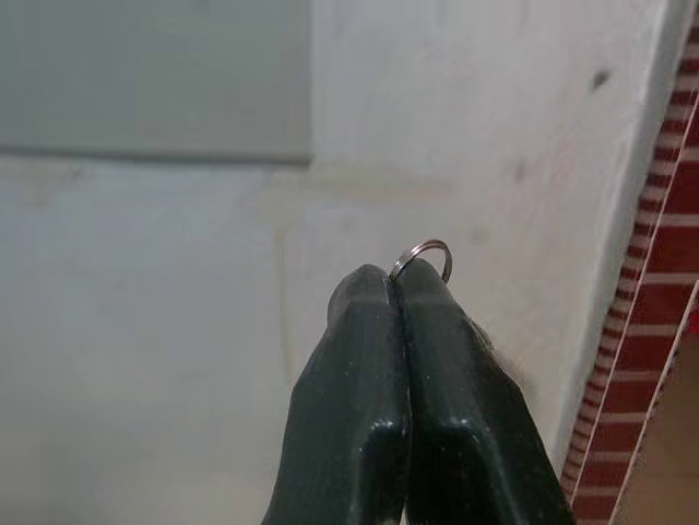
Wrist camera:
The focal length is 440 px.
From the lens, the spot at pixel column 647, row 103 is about 15.0in away.
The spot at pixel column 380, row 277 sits 3.5in from the camera.
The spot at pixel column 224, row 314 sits 18.4in from the camera.
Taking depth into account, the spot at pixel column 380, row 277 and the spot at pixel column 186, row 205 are 14.9in apart.
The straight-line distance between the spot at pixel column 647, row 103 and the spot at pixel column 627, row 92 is 0.8in.
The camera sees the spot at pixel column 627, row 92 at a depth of 14.9in.
